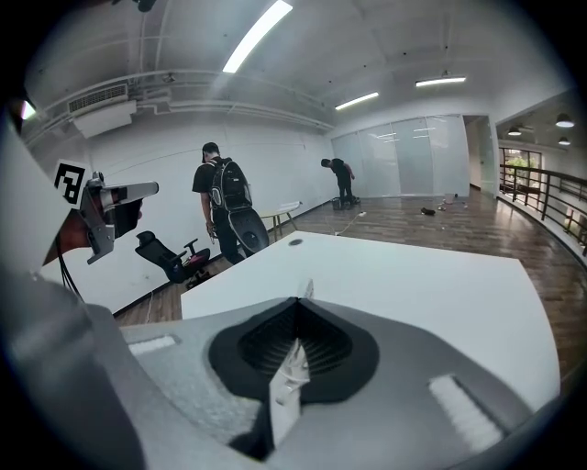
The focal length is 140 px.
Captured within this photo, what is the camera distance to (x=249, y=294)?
350 mm

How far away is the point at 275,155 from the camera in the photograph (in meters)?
3.08

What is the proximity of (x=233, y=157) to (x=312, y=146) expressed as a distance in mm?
2629

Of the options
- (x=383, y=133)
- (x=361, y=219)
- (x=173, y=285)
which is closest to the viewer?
(x=173, y=285)

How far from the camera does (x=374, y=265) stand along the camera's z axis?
342 mm

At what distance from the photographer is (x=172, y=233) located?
180.2 centimetres

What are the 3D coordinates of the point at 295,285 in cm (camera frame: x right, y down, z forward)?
(-1.0, 13.2, 34.8)

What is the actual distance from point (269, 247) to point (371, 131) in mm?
4784

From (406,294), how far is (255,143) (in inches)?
135.23

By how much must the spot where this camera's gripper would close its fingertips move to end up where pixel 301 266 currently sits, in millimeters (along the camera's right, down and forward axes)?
(13, 45, 316)

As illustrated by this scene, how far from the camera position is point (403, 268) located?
29.9 centimetres

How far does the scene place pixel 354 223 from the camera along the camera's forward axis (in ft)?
8.50

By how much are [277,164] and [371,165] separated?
290.4 centimetres

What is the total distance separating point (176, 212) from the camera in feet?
5.93

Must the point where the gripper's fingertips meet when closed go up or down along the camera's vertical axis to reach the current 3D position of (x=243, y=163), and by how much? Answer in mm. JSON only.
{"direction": "up", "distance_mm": 1500}

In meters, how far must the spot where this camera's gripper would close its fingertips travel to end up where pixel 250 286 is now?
0.32

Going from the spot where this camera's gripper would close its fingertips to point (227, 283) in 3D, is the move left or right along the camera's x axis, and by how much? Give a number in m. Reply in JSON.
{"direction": "left", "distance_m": 0.227}

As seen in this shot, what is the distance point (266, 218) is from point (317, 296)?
2.98m

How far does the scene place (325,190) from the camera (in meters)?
4.62

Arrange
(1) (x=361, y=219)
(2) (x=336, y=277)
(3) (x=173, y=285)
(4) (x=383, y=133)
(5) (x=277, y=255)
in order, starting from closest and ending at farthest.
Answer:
(2) (x=336, y=277)
(5) (x=277, y=255)
(3) (x=173, y=285)
(1) (x=361, y=219)
(4) (x=383, y=133)

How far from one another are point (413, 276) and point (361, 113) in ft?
16.76

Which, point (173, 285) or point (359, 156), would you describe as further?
point (359, 156)

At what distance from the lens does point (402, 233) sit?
1797 millimetres

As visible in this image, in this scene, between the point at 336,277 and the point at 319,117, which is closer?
the point at 336,277

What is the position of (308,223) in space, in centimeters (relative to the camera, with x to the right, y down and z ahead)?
(21.6, -26.7, 326.2)

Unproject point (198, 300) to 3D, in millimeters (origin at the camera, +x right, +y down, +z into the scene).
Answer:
(-307, 200, 347)

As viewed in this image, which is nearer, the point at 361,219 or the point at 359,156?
the point at 361,219
